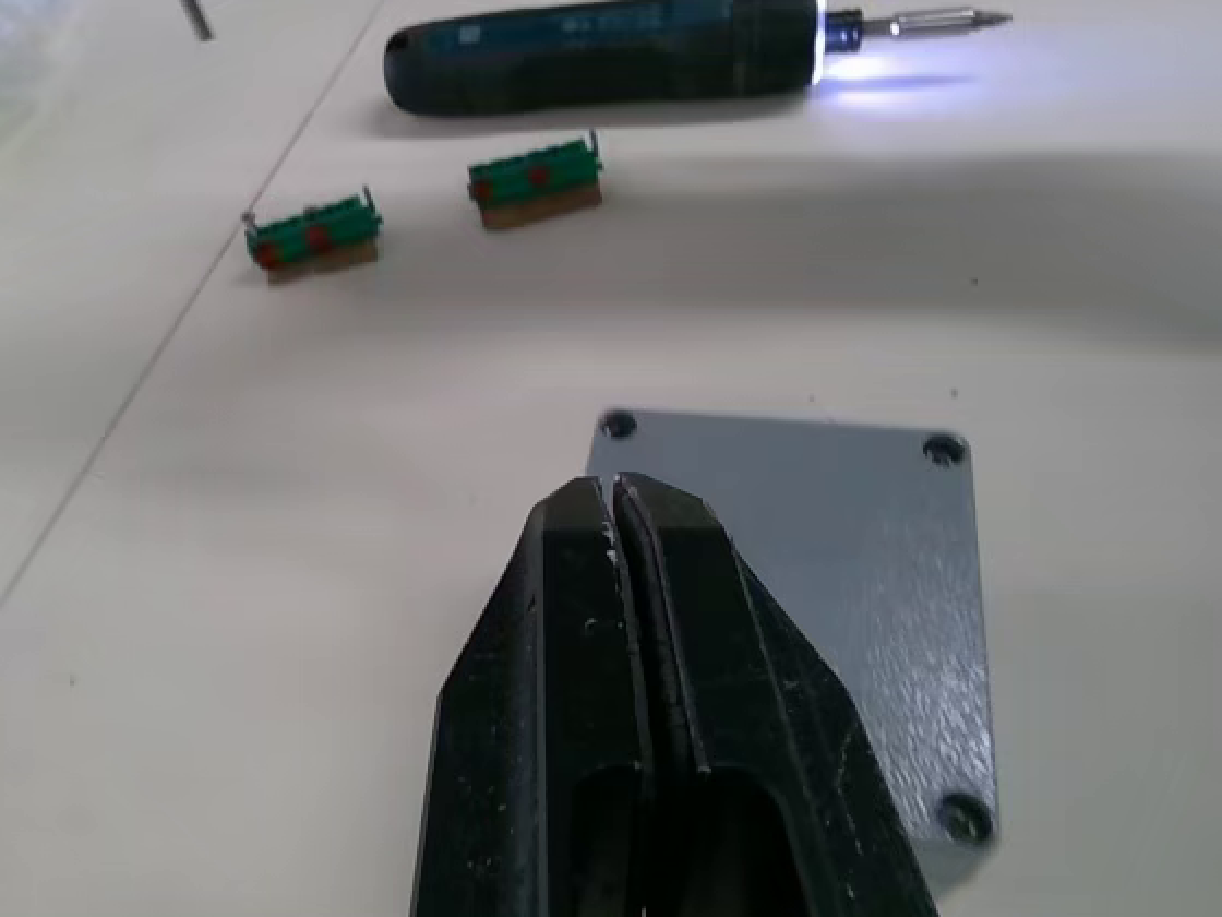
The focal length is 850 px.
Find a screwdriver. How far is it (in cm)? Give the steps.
Position in the image: (729, 42)
Edge pixels: (384, 74), (1008, 15)
Apparent size = sqrt((1008 - 384)^2 + (74 - 15)^2) = 627 px
Actual size: about 24.0 cm
Distance = focal length * actual size / apparent size = 850 * 24.0 / 627 = 32.5 cm
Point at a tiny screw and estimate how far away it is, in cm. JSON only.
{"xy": [618, 424], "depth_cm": 16.5}
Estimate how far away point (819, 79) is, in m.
0.32
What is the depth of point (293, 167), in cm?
35.0
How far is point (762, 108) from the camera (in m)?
0.31
